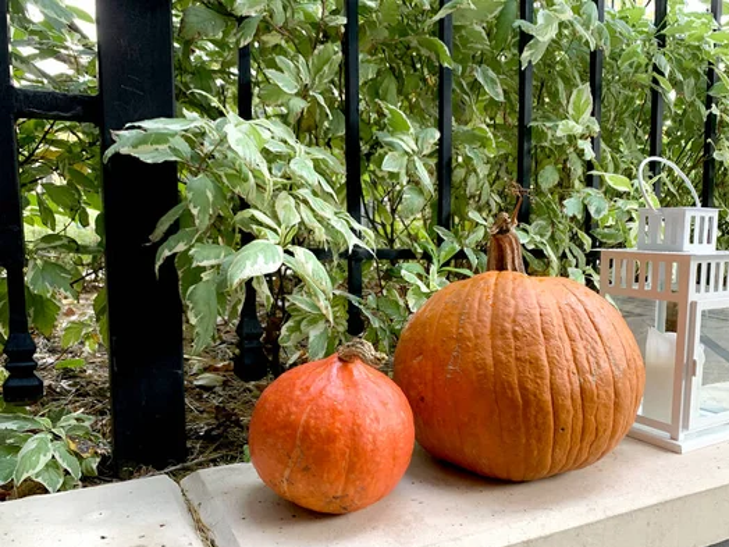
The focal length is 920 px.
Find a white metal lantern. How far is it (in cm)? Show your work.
Pixel: (683, 322)
Opposite edges: (658, 157), (700, 444)
Apparent size = sqrt((700 - 658)^2 + (444 - 157)^2) = 290 px
Physical size ≈ 29.1 cm
Depth = focal length * physical size / apparent size = 920 * 29.1 / 290 = 92.3 cm
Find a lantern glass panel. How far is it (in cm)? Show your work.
Pixel: (654, 351)
Opposite edges: (646, 298), (665, 423)
Apparent size = sqrt((665 - 646)^2 + (423 - 298)^2) = 126 px
Physical size ≈ 12.9 cm
Depth = focal length * physical size / apparent size = 920 * 12.9 / 126 = 94.2 cm
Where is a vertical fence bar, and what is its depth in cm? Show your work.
Pixel: (249, 306)
Opposite edges: (244, 48), (249, 379)
Apparent size = sqrt((249 - 244)^2 + (379 - 48)^2) = 331 px
Physical size ≈ 34.6 cm
Depth = focal length * physical size / apparent size = 920 * 34.6 / 331 = 96.2 cm
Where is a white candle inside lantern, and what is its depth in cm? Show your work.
Pixel: (665, 376)
Opposite edges: (665, 421), (667, 333)
Apparent size = sqrt((667 - 665)^2 + (421 - 333)^2) = 88 px
Physical size ≈ 8.9 cm
Depth = focal length * physical size / apparent size = 920 * 8.9 / 88 = 93.0 cm
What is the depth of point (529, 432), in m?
0.782
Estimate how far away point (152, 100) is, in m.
0.855
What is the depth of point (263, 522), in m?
0.754
